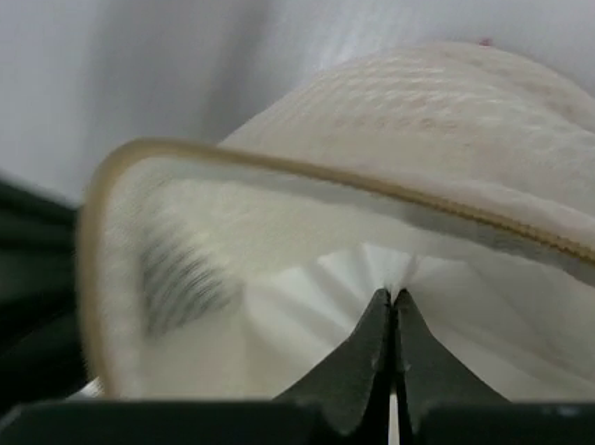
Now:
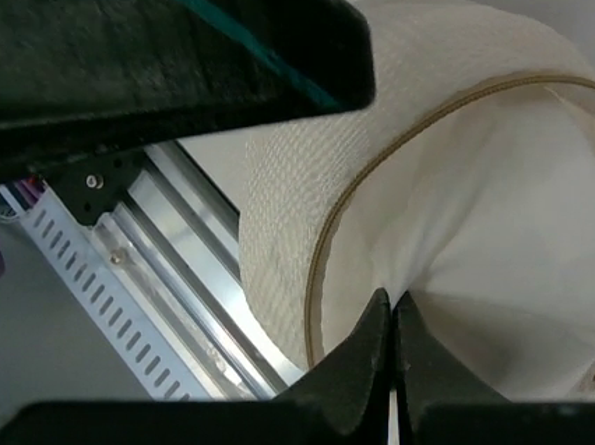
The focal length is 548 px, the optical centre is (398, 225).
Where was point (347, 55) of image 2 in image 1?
moved
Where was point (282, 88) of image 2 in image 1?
moved
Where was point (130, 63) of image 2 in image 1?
moved
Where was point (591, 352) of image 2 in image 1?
moved
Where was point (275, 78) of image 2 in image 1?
moved
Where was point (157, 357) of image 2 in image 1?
out of view
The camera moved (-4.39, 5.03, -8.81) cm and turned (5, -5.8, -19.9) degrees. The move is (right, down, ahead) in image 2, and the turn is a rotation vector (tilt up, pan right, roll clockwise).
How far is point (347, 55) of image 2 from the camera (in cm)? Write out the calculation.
Match in image 1: it moved, so can't triangulate
Depth ≈ 6.5 cm
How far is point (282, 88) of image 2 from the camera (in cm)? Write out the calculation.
Match in image 1: it moved, so can't triangulate
Depth ≈ 6.5 cm
